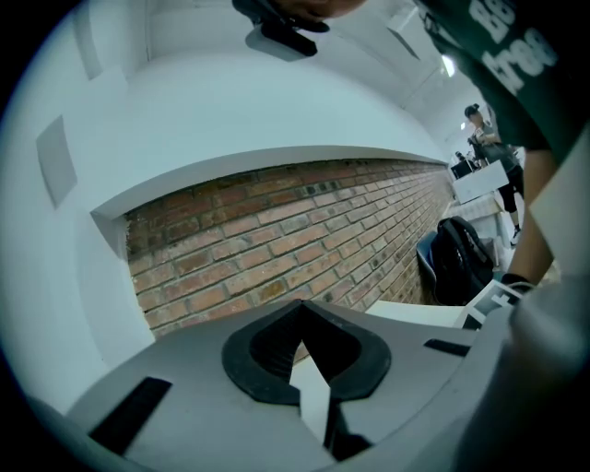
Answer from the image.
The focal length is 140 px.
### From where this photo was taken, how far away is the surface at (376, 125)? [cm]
74

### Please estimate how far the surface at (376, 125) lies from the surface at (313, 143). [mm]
714

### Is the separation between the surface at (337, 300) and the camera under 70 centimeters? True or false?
True

